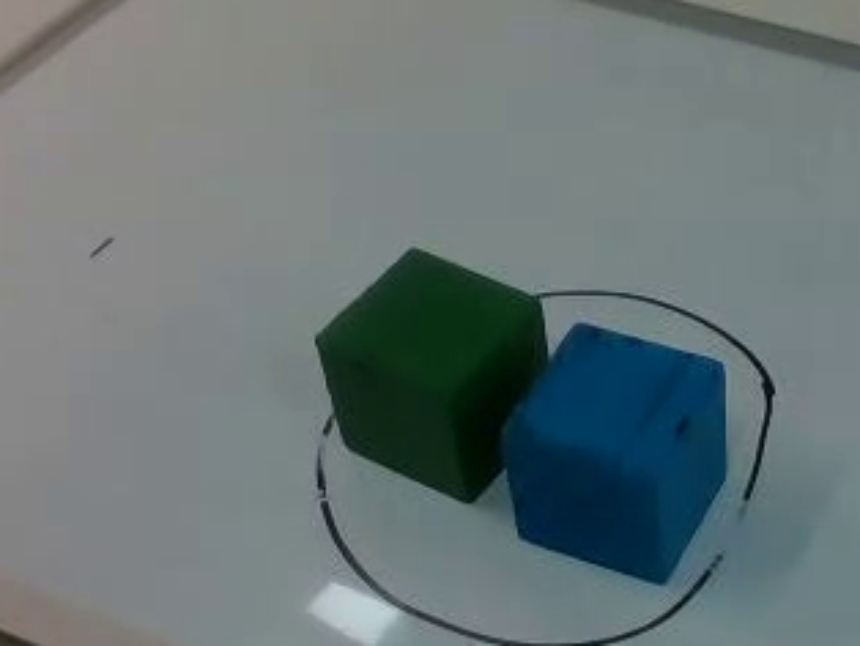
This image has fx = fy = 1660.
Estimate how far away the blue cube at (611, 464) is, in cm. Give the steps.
Actual size ~ 6.8 cm
Opposite edges: (580, 561), (652, 342)
Size in pixels = sqrt((652 - 580)**2 + (561 - 342)**2) = 231 px
Distance from the camera = focal length * actual size / size in pixels = 1660 * 6.8 / 231 = 48.9 cm
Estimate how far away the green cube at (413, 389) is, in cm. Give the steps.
Actual size ~ 6.5 cm
Opposite edges: (383, 464), (463, 269)
Size in pixels = sqrt((463 - 383)**2 + (464 - 269)**2) = 211 px
Distance from the camera = focal length * actual size / size in pixels = 1660 * 6.5 / 211 = 51.1 cm
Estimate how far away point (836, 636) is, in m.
0.483
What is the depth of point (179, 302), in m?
0.590
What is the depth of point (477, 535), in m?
0.512
